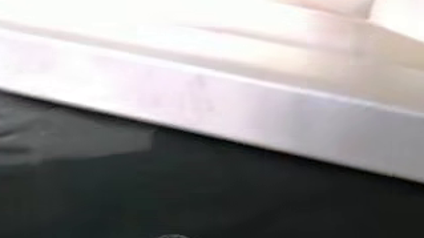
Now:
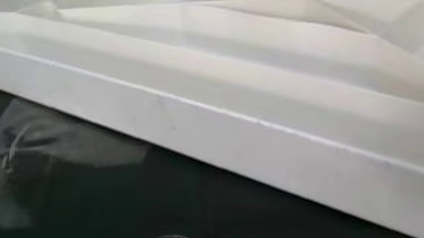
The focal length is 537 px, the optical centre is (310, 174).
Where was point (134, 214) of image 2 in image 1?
[177, 201]
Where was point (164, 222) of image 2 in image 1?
[215, 207]
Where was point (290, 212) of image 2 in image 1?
[339, 188]
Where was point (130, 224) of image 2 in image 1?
[178, 211]
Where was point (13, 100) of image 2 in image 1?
out of view
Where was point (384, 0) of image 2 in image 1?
out of view
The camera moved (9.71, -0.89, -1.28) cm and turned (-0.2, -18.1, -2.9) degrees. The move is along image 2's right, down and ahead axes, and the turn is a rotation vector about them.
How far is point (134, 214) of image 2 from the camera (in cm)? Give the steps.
Match in image 1: (177, 201)
Lens distortion: small
Corrected for the turn = (177, 201) rotated by (0.2, 18.1, 2.9) degrees = (348, 196)
Shift in x = 348 - 134 = 214 px
Pixels from centre = 348 - 310 = 38 px
Depth = (focal length * move right - pixels from centre * move ahead) / shift = (537 * 9.71 - 38 * (-1.28)) / 214 = (5214.27 - (-48.64)) / 214 = 5262.91 / 214 = 24.6 cm
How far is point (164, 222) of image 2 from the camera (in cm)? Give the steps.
Match in image 1: (215, 207)
Lens distortion: small
Corrected for the turn = (215, 207) rotated by (0.2, 18.1, 2.9) degrees = (385, 204)
Shift in x = 385 - 164 = 221 px
Pixels from centre = 385 - 310 = 75 px
Depth = (focal length * move right - pixels from centre * move ahead) / shift = (537 * 9.71 - 75 * (-1.28)) / 221 = (5214.27 - (-96)) / 221 = 5310.27 / 221 = 24.0 cm
